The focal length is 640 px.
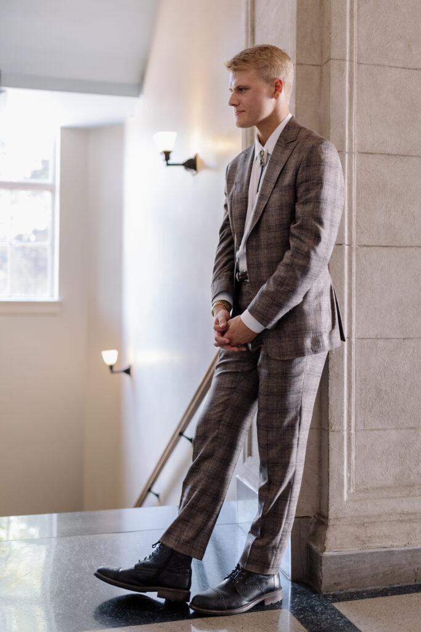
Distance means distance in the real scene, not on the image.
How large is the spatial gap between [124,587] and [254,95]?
1.55 m

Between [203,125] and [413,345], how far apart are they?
99.2 inches

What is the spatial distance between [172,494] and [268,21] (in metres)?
3.44

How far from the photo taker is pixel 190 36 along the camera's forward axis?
4727mm

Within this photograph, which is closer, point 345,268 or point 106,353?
point 345,268

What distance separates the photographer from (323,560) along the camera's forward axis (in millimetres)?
2139

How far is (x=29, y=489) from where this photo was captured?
7.86 m

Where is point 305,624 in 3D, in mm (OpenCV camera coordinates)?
(279, 906, 1876)

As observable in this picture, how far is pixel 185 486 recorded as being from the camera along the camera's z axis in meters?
2.05

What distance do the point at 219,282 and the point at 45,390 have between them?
6.16 meters

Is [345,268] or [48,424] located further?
[48,424]

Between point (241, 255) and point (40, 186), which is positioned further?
point (40, 186)

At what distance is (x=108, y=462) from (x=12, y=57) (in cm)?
476

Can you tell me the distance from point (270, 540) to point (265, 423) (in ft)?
1.18

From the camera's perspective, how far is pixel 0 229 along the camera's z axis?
803cm

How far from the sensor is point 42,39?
20.9 ft

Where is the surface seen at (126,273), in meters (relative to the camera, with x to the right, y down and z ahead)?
(-0.99, -0.50, 7.57)

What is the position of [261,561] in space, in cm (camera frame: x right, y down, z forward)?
(16, 75, 196)

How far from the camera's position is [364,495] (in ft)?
7.40

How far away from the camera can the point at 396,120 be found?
2.28 m

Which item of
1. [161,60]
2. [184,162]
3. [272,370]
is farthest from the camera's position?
[161,60]

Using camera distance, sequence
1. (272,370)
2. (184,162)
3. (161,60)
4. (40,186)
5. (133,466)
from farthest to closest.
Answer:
(40,186), (133,466), (161,60), (184,162), (272,370)

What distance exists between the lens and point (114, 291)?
795 cm
